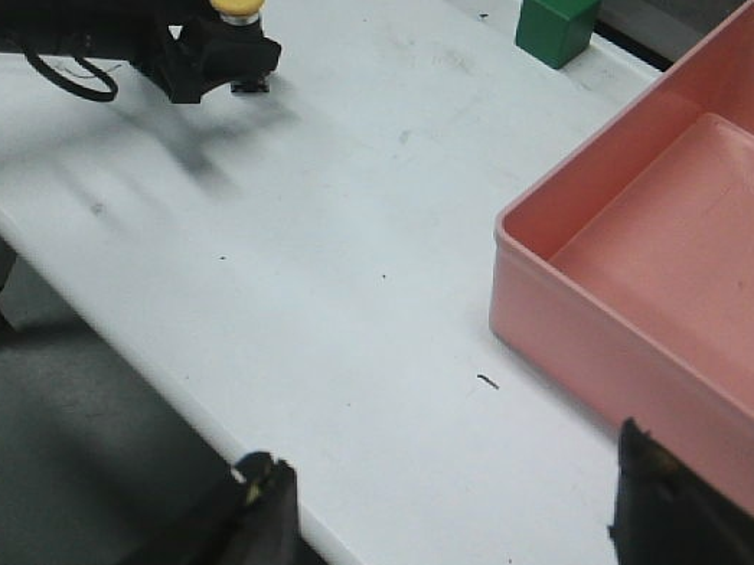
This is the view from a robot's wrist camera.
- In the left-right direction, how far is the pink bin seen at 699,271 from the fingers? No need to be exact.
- 18 cm to the right, roughly.
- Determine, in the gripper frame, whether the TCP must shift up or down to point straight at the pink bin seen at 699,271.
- The gripper should go down.
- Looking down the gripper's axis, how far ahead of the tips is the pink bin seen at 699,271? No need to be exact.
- 38 cm.
